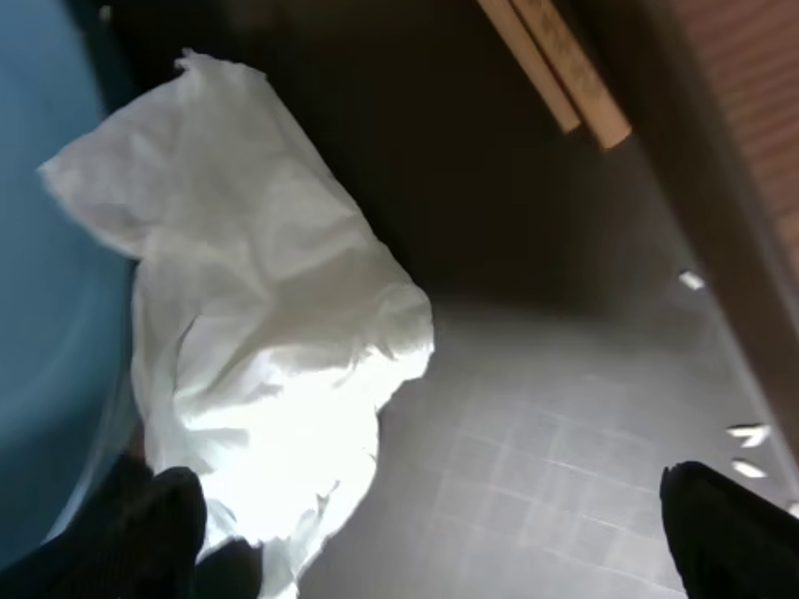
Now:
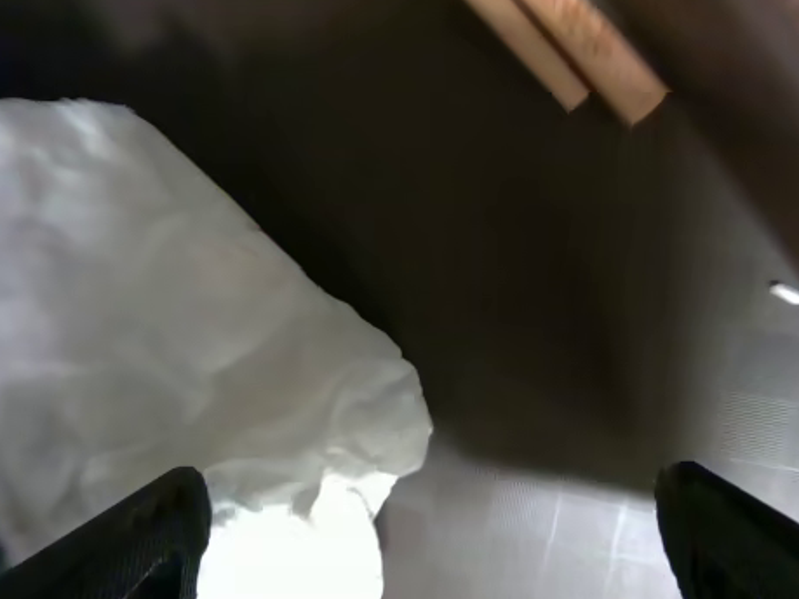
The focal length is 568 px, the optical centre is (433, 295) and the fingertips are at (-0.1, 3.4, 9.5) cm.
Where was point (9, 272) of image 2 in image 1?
[182, 173]
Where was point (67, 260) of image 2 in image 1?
[217, 172]
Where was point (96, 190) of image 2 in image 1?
[240, 127]
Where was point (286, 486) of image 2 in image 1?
[330, 368]
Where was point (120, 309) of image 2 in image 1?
[244, 214]
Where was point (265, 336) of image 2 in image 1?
[331, 253]
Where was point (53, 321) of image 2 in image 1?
[202, 211]
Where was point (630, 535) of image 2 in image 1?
[562, 446]
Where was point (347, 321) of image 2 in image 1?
[386, 257]
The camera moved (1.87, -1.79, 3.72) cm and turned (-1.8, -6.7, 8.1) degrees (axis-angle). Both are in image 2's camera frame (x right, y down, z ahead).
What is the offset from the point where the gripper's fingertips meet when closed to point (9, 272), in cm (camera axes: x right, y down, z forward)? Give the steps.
In image 1: (182, 173)
Lens distortion: small
Without the rotation = (182, 173) rotated by (1.8, 6.7, -8.1) degrees = (241, 191)
Shift in x = 241 - 9 = 232 px
Pixels from centre = 241 - 433 = -192 px
Depth = (focal length · move right - pixels from centre · move ahead) / shift = (568 · 1.87 - (-192) · 3.72) / 232 = (1062.16 - (-714.24)) / 232 = 1776.4 / 232 = 7.7 cm
Right of the camera = (x - centre x) · depth / focal length = (9 - 433) · 7.7 / 568 = -5.7 cm
Down from the camera = (y - centre y) · depth / focal length = (272 - 295) · 7.7 / 568 = -0.3 cm
Offset = (right, down, depth) - fingertips = (-5.7, -0.3, 7.7) - (-0.1, 3.4, 9.5) = (-5.6, -3.7, -1.8) cm
Between the fingers? no
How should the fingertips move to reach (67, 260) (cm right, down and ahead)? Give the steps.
In image 1: (217, 172)
Lens distortion: small
Without the rotation = (217, 172) rotated by (1.8, 6.7, -8.1) degrees = (273, 184)
Shift in x = 273 - 67 = 206 px
Pixels from centre = 273 - 433 = -160 px
Depth = (focal length · move right - pixels from centre · move ahead) / shift = (568 · 1.87 - (-160) · 3.72) / 206 = (1062.16 - (-595.2)) / 206 = 1657.36 / 206 = 8.0 cm
Right of the camera = (x - centre x) · depth / focal length = (67 - 433) · 8.0 / 568 = -5.2 cm
Down from the camera = (y - centre y) · depth / focal length = (260 - 295) · 8.0 / 568 = -0.5 cm
Offset = (right, down, depth) - fingertips = (-5.2, -0.5, 8.0) - (-0.1, 3.4, 9.5) = (-5.1, -3.9, -1.5) cm
Between the fingers? no
